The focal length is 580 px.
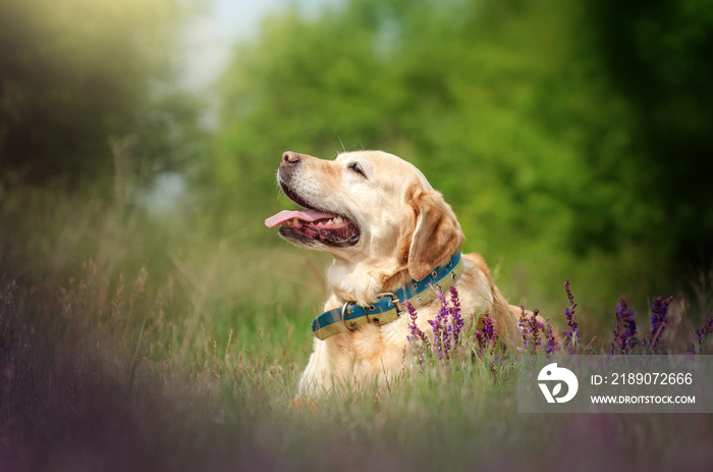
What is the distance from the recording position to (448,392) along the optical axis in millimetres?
2496

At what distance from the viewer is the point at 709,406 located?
7.40ft

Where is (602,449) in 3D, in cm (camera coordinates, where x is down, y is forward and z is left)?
(72, 194, -83)

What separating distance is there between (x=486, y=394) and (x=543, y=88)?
11.1 meters

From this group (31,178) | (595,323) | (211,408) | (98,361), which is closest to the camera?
(211,408)

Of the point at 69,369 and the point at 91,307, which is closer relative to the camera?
the point at 69,369

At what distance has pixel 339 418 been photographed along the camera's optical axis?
7.80 feet

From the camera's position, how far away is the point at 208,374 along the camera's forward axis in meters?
2.98

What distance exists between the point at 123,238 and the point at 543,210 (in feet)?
28.7

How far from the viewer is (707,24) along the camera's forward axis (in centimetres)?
1028

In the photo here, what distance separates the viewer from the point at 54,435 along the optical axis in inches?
83.7

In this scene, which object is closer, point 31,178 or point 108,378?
point 108,378

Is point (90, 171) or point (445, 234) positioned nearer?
point (445, 234)

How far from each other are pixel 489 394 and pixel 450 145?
45.1 feet

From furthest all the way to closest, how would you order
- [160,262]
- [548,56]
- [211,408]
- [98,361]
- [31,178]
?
1. [548,56]
2. [31,178]
3. [160,262]
4. [98,361]
5. [211,408]

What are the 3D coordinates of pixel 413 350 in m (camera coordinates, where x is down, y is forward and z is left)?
(0.56, 2.85, -0.28)

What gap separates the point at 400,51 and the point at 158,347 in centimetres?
1935

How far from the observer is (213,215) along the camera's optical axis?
36.8ft

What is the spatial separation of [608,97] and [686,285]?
5.86 meters

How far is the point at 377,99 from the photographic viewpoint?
18.9 metres

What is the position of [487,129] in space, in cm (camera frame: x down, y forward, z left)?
(-248, 1351, -306)

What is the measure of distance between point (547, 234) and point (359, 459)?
11.0 metres

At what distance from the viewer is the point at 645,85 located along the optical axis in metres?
11.6
